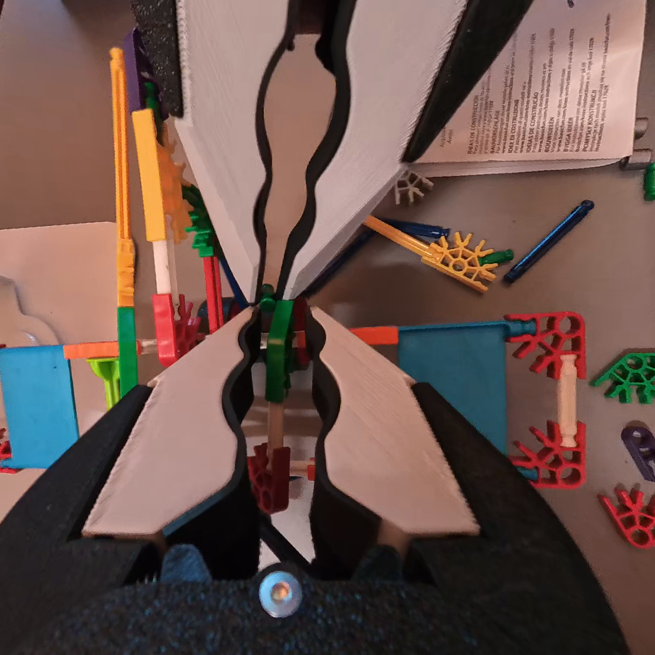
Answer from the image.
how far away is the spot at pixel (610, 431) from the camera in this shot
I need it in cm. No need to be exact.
19 cm
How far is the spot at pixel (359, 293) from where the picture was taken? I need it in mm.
227 mm
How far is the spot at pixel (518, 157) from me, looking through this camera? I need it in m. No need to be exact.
0.22 m
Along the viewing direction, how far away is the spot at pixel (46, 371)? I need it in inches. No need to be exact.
6 in
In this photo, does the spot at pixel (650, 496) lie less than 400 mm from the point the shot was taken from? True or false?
true
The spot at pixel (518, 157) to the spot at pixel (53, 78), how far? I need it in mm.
364 mm
